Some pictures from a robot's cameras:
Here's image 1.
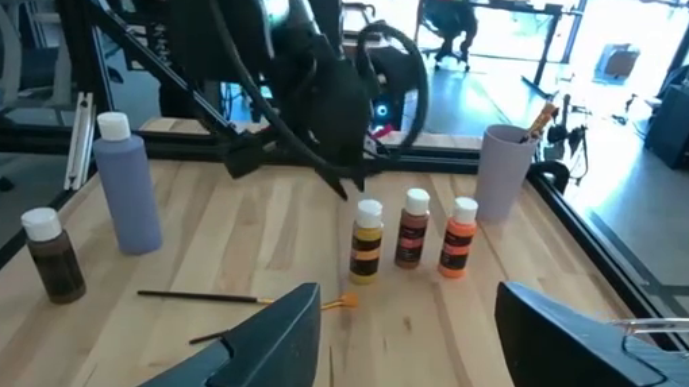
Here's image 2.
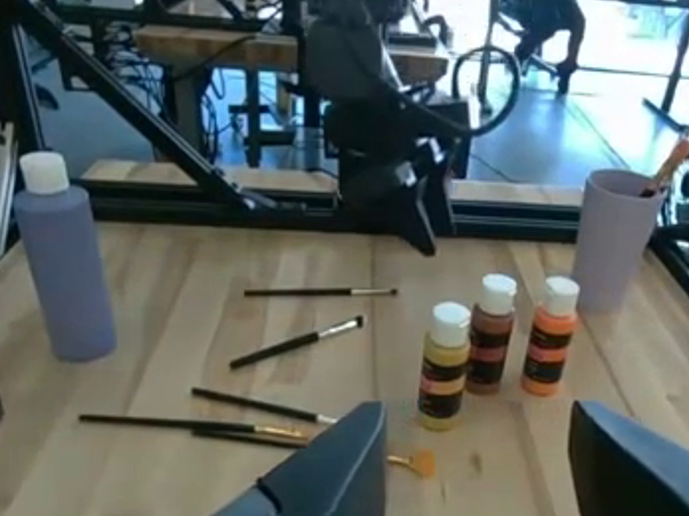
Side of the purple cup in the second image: right.
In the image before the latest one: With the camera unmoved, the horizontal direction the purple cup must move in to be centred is left.
